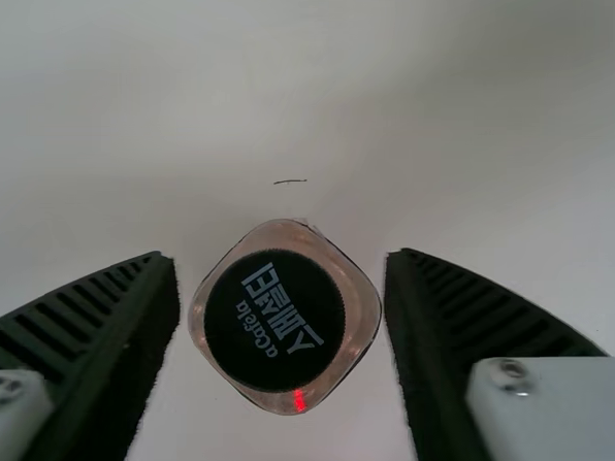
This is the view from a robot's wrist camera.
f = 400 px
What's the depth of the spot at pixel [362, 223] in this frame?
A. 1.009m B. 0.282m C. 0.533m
B
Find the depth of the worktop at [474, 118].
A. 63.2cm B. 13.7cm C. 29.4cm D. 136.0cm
C
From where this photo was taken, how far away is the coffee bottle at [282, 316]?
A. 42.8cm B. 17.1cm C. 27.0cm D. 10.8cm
D
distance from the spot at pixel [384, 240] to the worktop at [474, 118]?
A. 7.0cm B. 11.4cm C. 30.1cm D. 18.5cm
B
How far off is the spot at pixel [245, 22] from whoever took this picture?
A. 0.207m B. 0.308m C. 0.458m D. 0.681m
B
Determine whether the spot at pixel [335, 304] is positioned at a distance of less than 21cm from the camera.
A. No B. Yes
B
